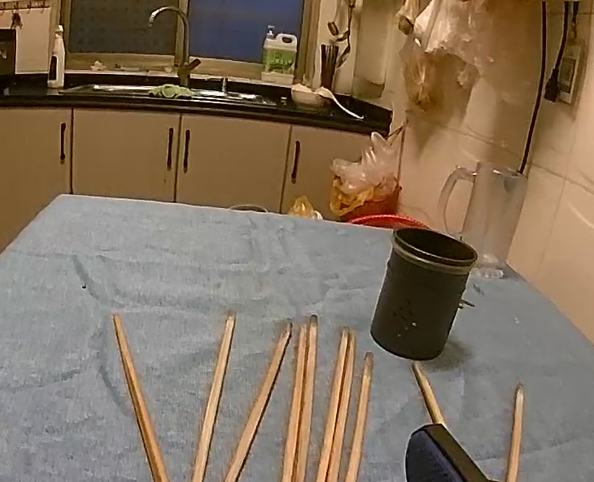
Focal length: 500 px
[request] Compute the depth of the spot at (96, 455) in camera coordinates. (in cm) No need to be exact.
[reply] 25 centimetres or so.
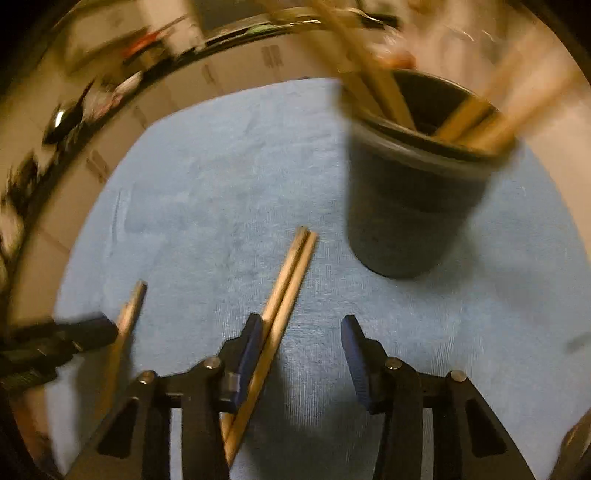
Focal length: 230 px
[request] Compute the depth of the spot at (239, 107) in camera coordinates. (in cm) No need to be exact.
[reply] 28 centimetres or so.
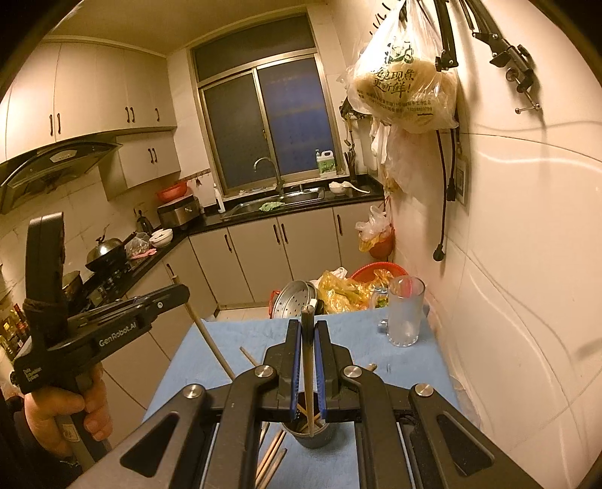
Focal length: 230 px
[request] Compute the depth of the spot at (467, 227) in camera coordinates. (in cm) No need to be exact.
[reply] 46 centimetres or so.
